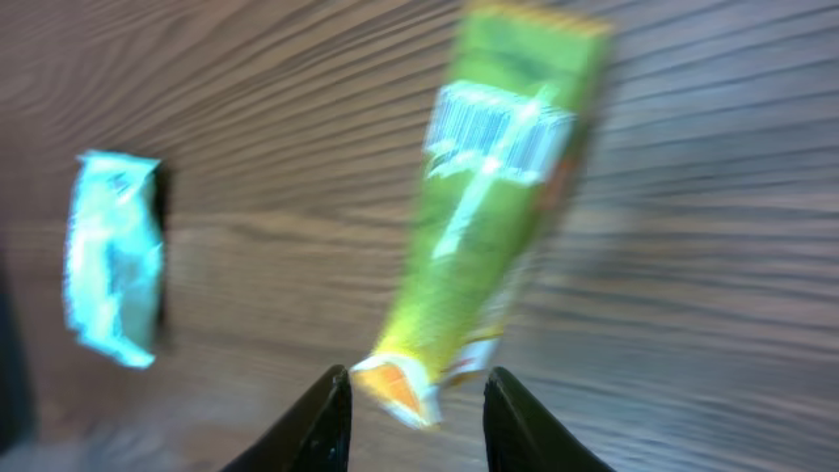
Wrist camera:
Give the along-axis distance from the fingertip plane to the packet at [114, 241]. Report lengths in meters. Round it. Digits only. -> 0.16
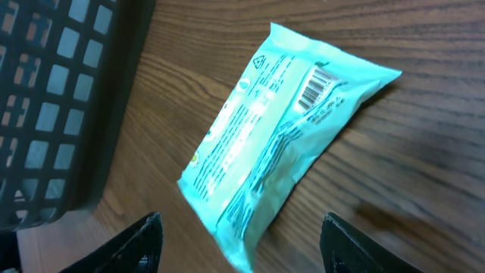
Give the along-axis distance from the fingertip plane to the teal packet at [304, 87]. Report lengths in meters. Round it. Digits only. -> 0.06
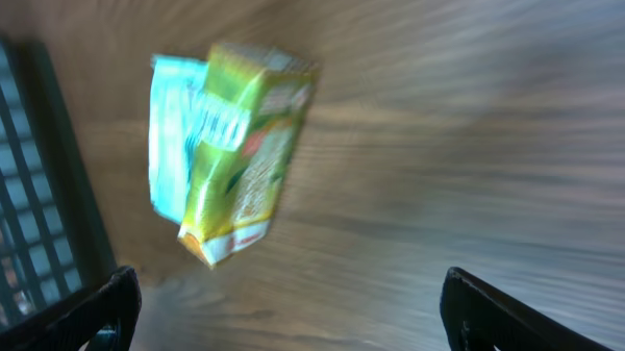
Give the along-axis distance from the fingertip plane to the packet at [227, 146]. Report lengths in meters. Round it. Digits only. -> 0.10
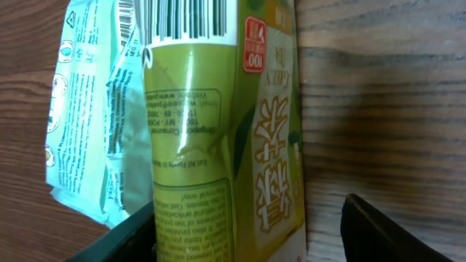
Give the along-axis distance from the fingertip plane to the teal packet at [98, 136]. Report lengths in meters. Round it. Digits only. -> 0.05
